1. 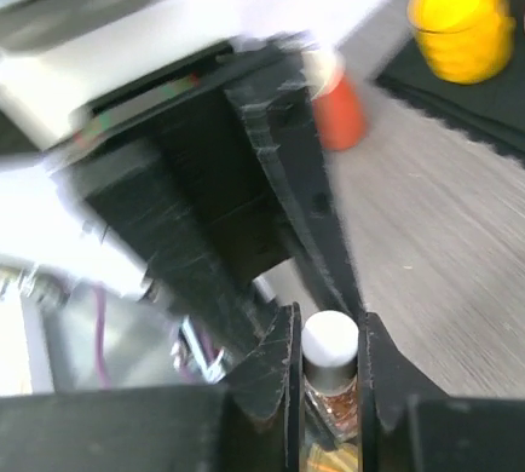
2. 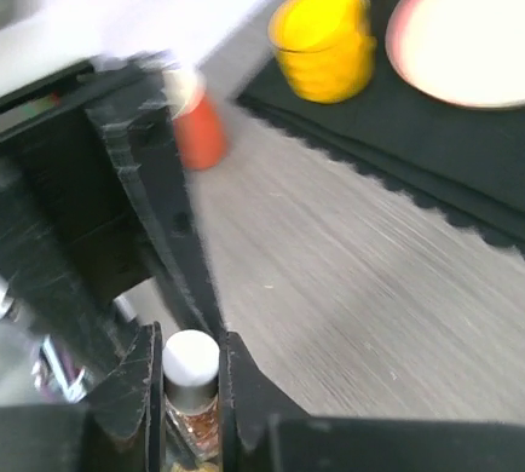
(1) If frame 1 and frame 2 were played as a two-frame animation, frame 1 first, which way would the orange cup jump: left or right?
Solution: left
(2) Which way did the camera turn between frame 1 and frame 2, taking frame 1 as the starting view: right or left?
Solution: right
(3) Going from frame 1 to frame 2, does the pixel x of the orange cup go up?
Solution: no
